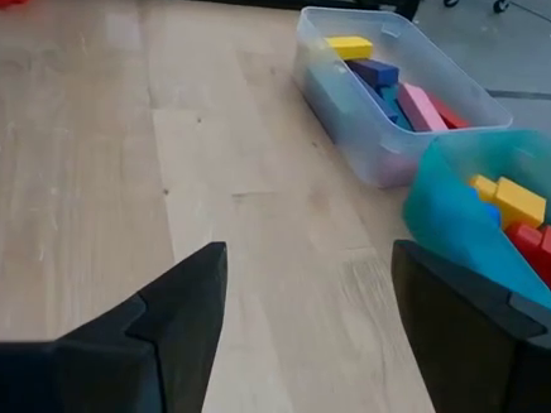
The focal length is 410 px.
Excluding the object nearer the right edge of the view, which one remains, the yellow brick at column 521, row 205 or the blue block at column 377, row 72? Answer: the blue block
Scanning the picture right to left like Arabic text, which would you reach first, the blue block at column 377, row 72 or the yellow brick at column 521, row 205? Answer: the yellow brick
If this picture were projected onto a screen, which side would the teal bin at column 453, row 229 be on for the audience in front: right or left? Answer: right
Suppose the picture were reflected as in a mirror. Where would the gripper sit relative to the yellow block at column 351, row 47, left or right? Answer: right
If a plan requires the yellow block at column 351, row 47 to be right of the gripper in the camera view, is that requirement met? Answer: yes
